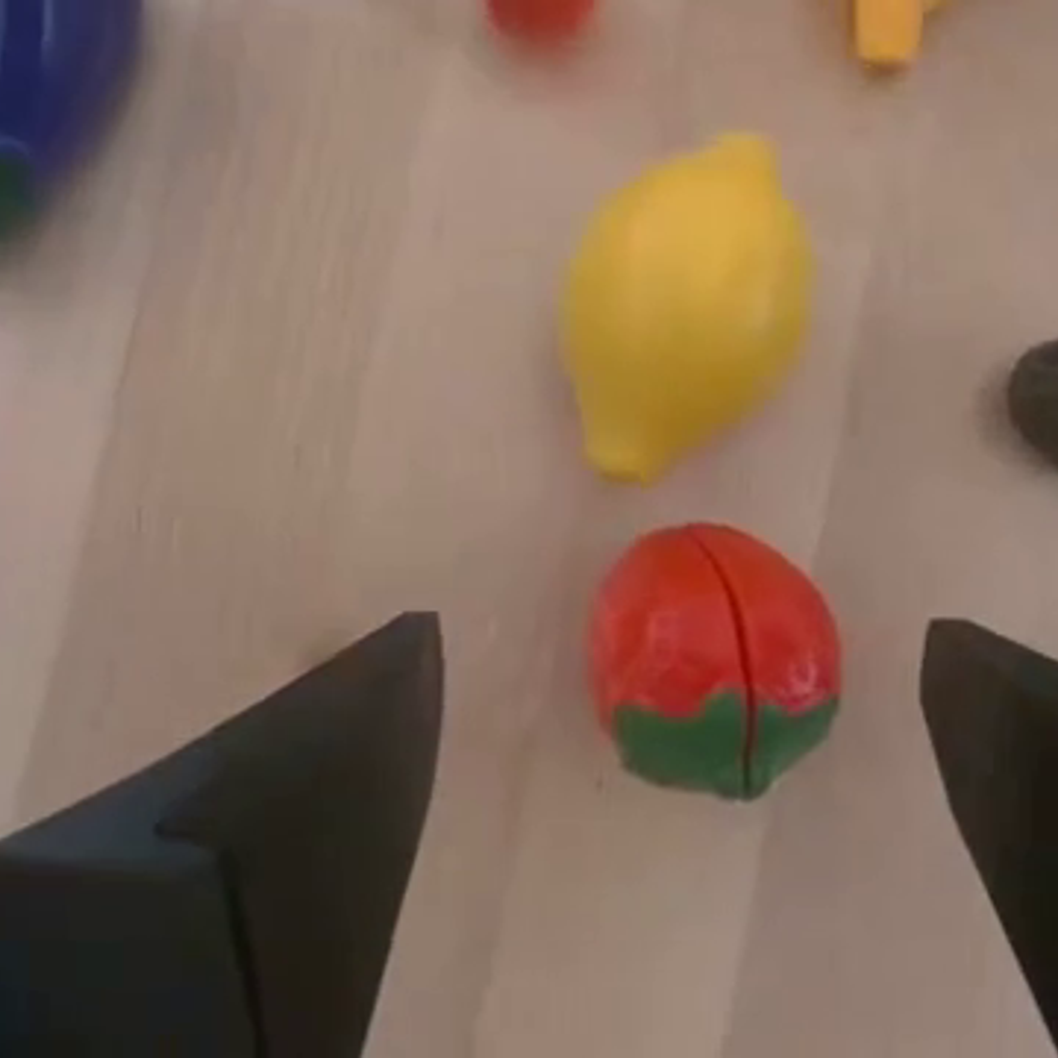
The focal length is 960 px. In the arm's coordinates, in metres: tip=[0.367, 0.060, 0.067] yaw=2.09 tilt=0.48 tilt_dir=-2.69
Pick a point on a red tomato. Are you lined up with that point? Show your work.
Red tomato: pixel (715, 659)
Spot straight below the gripper: (650, 674)
Gap right in the picture ≈ 0.010 m
Gap up in the picture ≈ 0.002 m
Picture right, in the arm's axes = (cos(yaw), sin(yaw)) = (cos(2.09), sin(2.09)) = (-0.496, 0.868)
Picture up, in the arm's axes = (-sin(yaw), cos(yaw)) = (-0.868, -0.496)
Move = gap right × picture right + gap up × picture up = 0.010 × (-0.496, 0.868) + 0.002 × (-0.868, -0.496) = (-0.007, 0.008) m
Goal = tip + move = (0.367, 0.060) + (-0.007, 0.008) = (0.360, 0.068) m
Distance to move = √((-0.007)² + 0.008²) = 0.011 m
Lined up (within 0.02 m)? 0.011 < 0.02, so yes
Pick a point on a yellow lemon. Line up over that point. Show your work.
Yellow lemon: pixel (680, 301)
Spot straight below the gripper: (650, 674)
Gap right in the picture ≈ 0.005 m
Gap up in the picture ≈ 0.058 m
Picture right, in the arm's axes = (cos(yaw), sin(yaw)) = (cos(2.09), sin(2.09)) = (-0.496, 0.868)
Picture up, in the arm's axes = (-sin(yaw), cos(yaw)) = (-0.868, -0.496)
Move = gap right × picture right + gap up × picture up = 0.005 × (-0.496, 0.868) + 0.058 × (-0.868, -0.496) = (-0.053, -0.024) m
Goal = tip + move = (0.367, 0.060) + (-0.053, -0.024) = (0.314, 0.036) m
Distance to move = √((-0.053)² + (-0.024)²) = 0.058 m
Lined up already (within 0.02 m)? 0.058 ≥ 0.02, so no
